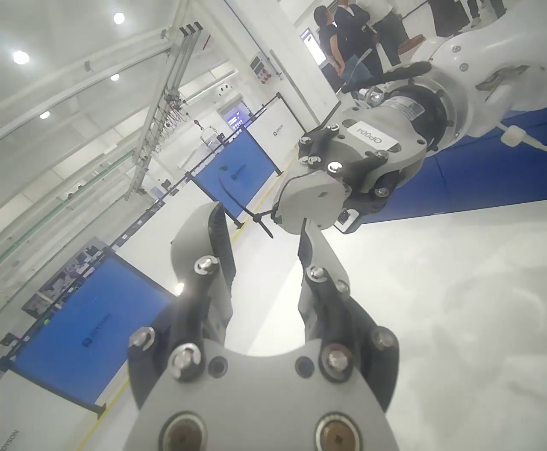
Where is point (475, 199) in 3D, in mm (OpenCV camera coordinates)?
(481, -59, 438)

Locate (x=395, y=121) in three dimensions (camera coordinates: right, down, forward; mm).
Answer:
(101, -81, 154)

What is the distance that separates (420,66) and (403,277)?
0.372 metres

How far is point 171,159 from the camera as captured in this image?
5152mm

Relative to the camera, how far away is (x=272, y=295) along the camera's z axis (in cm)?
171.8

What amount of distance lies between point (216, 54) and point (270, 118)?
254.3 cm

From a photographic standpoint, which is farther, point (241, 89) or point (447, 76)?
point (241, 89)

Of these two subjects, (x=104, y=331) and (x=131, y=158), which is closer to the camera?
(x=104, y=331)

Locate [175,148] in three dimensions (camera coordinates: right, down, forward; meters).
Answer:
(-2.307, -1.972, 5.169)

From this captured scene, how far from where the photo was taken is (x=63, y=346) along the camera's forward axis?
6.593 ft

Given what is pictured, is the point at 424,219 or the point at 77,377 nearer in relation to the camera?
the point at 424,219

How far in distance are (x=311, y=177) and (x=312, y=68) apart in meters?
5.255

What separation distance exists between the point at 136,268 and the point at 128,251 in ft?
0.789

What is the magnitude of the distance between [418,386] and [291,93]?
4.774 m

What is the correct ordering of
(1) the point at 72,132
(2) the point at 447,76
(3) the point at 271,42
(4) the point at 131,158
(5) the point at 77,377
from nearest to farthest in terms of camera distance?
1. (2) the point at 447,76
2. (5) the point at 77,377
3. (3) the point at 271,42
4. (1) the point at 72,132
5. (4) the point at 131,158

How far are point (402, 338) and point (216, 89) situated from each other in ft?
19.742

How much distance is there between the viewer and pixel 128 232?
2.562 m

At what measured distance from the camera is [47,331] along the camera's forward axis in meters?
1.939

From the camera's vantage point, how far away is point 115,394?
7.151ft

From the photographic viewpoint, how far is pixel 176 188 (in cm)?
301.9

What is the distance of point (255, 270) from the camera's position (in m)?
2.194

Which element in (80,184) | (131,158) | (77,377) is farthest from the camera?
(131,158)

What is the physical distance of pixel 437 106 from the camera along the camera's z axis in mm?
155
